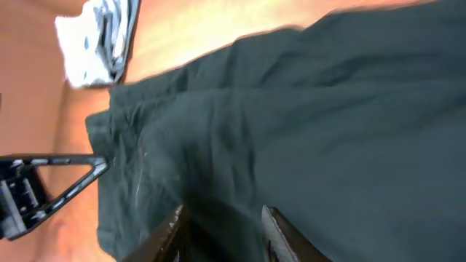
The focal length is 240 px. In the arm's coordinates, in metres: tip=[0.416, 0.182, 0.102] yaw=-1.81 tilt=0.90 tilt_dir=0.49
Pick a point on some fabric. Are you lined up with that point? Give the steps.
Fabric: at (349, 109)
Going straight down, the gripper lands at: (324, 198)
Gap right in the picture ≈ 0.023 m
Gap up in the picture ≈ 0.064 m
Picture right, in the arm's axes = (cos(yaw), sin(yaw)) = (cos(-1.81), sin(-1.81)) = (-0.237, -0.972)
Picture up, in the arm's axes = (-sin(yaw), cos(yaw)) = (0.972, -0.237)
Move = gap right × picture right + gap up × picture up = 0.023 × (-0.237, -0.972) + 0.064 × (0.972, -0.237) = (0.057, -0.038) m
New position = tip + move = (0.416, 0.182) + (0.057, -0.038) = (0.473, 0.144) m
Length of the move = √(0.057² + (-0.038)²) = 0.069 m
Lined up (within 0.02 m)? 0.069 ≥ 0.02, so no
